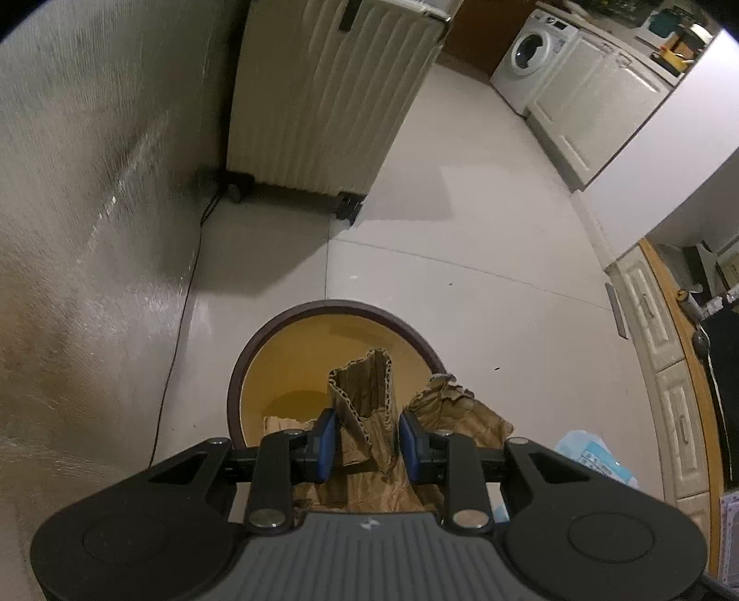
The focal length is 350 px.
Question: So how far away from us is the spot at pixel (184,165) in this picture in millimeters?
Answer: 412 mm

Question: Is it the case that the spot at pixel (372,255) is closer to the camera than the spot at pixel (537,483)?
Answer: Nope

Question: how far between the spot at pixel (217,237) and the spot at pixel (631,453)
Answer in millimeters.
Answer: 1323 mm

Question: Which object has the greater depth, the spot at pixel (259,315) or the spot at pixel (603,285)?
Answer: The spot at pixel (603,285)

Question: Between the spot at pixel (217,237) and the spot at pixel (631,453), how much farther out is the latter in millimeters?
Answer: 145 mm

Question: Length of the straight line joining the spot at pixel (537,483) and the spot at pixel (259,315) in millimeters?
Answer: 624 mm

